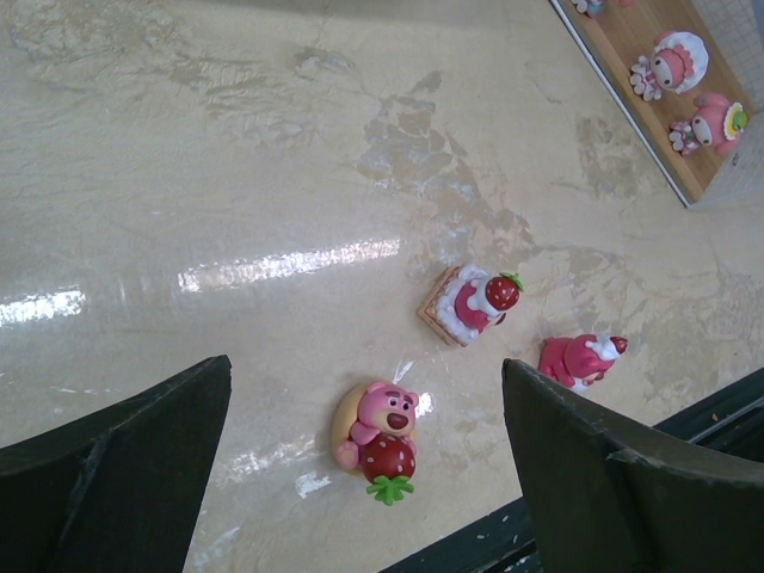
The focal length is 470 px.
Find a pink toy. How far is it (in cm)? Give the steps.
Location: (579, 361)
Edges: (540, 358), (612, 365)
Span in the image = sqrt((612 - 540)**2 + (365 - 358)**2) = 72 px
True span ~ 5.4 cm
Depth = focal length * true span / span in the image = 470 * 5.4 / 72 = 35.2 cm
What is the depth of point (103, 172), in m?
0.260
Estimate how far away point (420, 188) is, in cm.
34.9
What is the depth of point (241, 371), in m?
0.278
